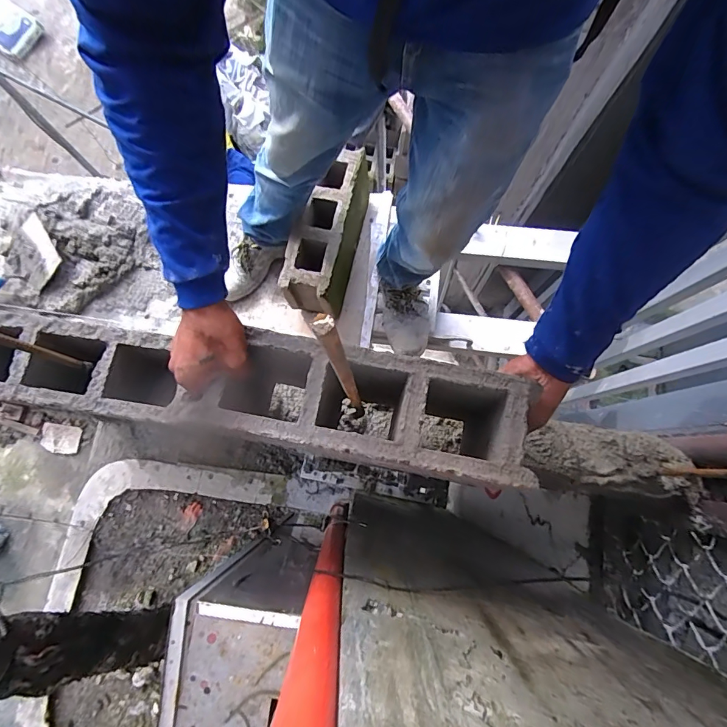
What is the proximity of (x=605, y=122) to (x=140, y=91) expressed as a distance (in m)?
1.48

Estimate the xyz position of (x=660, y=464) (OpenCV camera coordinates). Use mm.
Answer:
(501, 171, 714)

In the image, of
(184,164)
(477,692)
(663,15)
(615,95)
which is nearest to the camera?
(184,164)

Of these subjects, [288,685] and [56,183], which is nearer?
[288,685]

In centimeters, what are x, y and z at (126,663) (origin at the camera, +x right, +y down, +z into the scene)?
(-113.6, 144.0, 203.3)

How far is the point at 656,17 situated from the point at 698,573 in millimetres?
1244

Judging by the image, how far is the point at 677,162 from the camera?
0.969 ft

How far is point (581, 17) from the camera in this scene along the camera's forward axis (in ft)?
1.43

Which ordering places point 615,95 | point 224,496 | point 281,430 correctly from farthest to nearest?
point 224,496
point 615,95
point 281,430

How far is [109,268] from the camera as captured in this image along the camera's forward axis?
3.891 ft

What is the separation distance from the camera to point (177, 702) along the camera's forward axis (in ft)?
2.47

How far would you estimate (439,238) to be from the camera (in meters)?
0.66

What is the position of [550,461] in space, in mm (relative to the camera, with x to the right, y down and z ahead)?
(311, 164, 706)

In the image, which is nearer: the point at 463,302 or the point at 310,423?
the point at 310,423

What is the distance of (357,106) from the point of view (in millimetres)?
580

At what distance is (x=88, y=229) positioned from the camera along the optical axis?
119.5cm

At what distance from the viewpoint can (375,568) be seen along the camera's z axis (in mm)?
870

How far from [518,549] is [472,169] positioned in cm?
125.9

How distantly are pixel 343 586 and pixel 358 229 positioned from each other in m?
0.87

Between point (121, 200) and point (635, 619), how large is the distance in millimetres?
1650

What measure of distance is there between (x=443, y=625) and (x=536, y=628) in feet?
0.59

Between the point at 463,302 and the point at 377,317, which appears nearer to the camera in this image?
the point at 377,317

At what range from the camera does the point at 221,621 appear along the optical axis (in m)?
0.78
